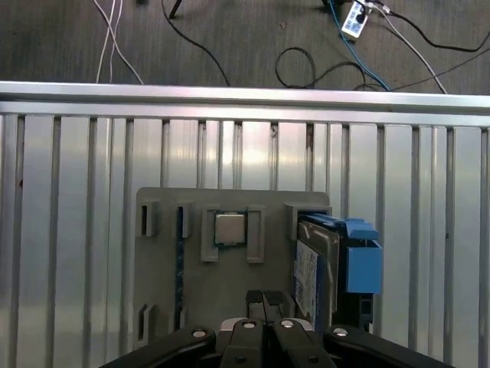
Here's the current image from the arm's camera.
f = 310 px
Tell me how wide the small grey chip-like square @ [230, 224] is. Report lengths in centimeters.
around 3.0 centimeters

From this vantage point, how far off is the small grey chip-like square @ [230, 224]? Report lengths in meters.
around 0.317 meters

